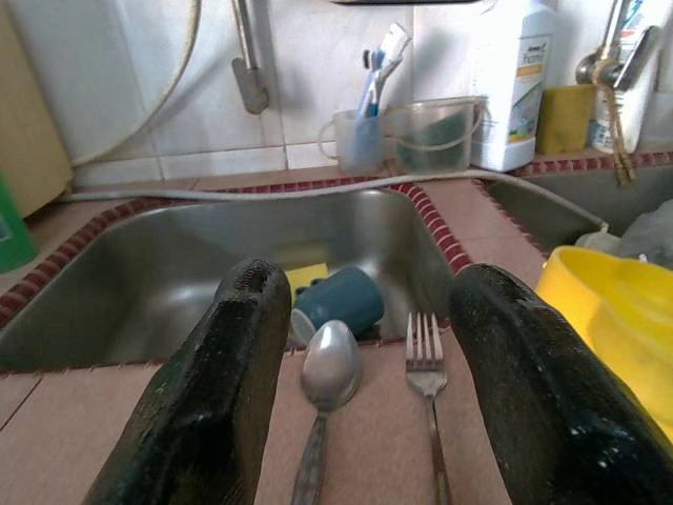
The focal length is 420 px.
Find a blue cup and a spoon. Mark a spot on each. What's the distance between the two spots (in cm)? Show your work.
Blue cup: pixel (340, 303), depth ≈ 49.6 cm
Spoon: pixel (328, 369), depth ≈ 25.0 cm
Offset across the image ≈ 1.2 cm
Depth offset = 49.6 - 25.0 = 24.6 cm
Straight-line distance = √(offset across the image² + depth offset²) = √(1.2² + 24.6²) = 24.6 cm
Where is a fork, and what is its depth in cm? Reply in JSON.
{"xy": [426, 355], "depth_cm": 27.0}
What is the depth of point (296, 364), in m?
0.278
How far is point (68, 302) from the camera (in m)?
0.442
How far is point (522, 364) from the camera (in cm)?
6.8
